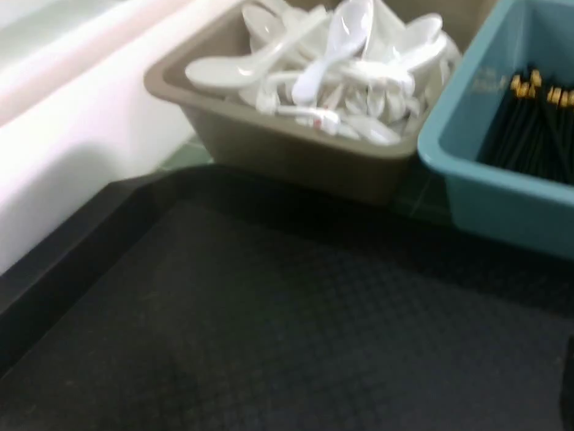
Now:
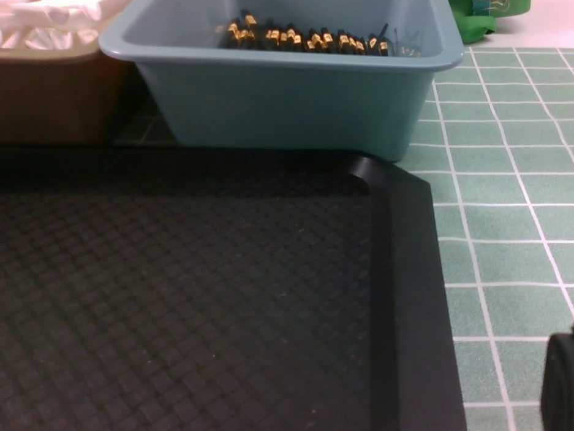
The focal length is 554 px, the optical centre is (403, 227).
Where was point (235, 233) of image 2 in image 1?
[495, 343]
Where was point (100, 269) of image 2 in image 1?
[379, 350]
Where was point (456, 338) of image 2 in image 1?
out of view
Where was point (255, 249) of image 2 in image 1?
[512, 371]
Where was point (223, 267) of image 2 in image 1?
[481, 383]
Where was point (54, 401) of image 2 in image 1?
out of view
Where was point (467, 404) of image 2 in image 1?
out of view
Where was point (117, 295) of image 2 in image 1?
[391, 386]
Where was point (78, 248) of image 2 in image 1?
[364, 321]
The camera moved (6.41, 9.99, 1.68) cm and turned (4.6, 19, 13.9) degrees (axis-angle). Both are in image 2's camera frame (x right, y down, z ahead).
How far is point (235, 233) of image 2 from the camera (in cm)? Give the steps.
Same point in image 1: (495, 343)
Lens distortion: small
Corrected for the turn = (495, 343) rotated by (-4.6, -19, -13.9) degrees = (342, 386)
Shift in y = 386 − 233 = 153 px
Pixels from centre = 386 − 227 = 159 px
Depth = (focal length × move down − pixels from centre × move ahead) ÷ shift = (554 × 9.99 − 159 × 1.68) ÷ 153 = (5534.46 − 267.12) ÷ 153 = 5267.34 ÷ 153 = 34.4 cm
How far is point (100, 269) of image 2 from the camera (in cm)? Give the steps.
Same point in image 1: (379, 350)
Lens distortion: small
Corrected for the turn = (379, 350) rotated by (-4.6, -19, -13.9) degrees = (224, 433)
Shift in y = 433 − 269 = 164 px
Pixels from centre = 433 − 227 = 206 px
Depth = (focal length × move down − pixels from centre × move ahead) ÷ shift = (554 × 9.99 − 206 × 1.68) ÷ 164 = (5534.46 − 346.08) ÷ 164 = 5188.38 ÷ 164 = 31.6 cm
